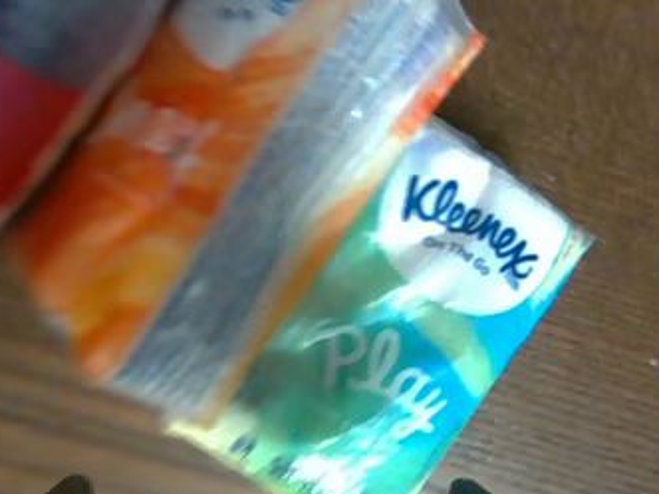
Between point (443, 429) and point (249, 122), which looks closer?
point (249, 122)

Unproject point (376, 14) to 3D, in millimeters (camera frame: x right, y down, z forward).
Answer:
(6, -32, 91)

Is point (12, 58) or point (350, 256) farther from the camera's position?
point (350, 256)

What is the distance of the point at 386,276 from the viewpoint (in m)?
0.11

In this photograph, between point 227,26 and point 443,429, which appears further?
point 443,429

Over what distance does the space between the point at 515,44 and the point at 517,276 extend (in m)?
0.06

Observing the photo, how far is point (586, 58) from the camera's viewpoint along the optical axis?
152mm

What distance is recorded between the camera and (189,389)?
9.6 cm

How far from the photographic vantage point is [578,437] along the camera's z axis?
6.44 inches

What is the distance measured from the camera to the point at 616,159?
0.513ft

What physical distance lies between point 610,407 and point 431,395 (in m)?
0.07

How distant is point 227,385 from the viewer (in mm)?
100

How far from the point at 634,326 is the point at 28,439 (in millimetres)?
144

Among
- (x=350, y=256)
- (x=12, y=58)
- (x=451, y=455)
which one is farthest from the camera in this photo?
(x=451, y=455)

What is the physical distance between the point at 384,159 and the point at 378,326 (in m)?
0.03

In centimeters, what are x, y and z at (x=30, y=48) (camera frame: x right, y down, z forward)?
(-3.9, -2.6, 8.1)

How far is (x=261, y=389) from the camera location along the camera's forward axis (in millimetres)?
112

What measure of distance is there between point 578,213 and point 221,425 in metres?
0.10

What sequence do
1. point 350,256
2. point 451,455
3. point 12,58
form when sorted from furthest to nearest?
point 451,455
point 350,256
point 12,58

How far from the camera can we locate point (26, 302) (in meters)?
0.13

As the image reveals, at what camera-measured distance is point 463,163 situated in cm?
11.6

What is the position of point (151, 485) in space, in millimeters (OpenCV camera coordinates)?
(-40, 54, 141)

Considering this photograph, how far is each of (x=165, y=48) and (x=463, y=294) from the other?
0.07 meters
